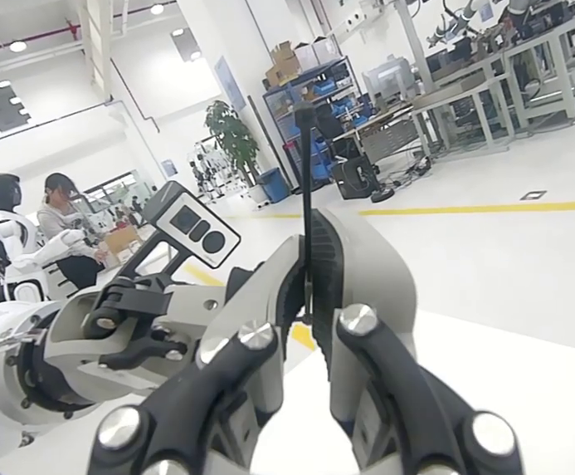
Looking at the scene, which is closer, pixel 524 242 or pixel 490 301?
pixel 490 301

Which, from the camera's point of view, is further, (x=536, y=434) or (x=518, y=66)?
(x=518, y=66)

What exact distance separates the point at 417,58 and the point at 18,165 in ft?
23.324

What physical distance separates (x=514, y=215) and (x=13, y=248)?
123.20 inches

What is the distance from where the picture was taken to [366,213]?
140.63 inches

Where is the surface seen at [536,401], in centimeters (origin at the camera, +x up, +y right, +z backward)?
(-16.7, 25.6, -36.7)

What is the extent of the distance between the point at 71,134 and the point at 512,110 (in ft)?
24.681

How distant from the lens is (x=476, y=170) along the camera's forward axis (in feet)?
10.354

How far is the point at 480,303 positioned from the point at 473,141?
2.912m

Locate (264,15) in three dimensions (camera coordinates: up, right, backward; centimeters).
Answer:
(314.8, -30.7, -519.6)

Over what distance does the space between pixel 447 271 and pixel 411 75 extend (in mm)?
3116

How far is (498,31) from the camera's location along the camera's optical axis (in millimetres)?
3456

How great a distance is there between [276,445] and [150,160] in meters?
8.258

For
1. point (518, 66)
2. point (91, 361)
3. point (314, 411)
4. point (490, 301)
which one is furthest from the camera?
point (518, 66)

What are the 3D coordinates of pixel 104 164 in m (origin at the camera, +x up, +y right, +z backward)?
(1.464, -3.646, -7.587)

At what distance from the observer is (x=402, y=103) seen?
4.120 meters

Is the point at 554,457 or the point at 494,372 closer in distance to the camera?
the point at 554,457

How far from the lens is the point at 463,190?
291.6 cm

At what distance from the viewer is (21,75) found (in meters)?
7.338

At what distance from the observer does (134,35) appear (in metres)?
7.608

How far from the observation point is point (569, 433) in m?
0.326

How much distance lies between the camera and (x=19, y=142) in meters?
7.087

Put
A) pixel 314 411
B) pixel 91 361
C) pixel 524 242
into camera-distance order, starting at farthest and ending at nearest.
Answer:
pixel 524 242
pixel 314 411
pixel 91 361
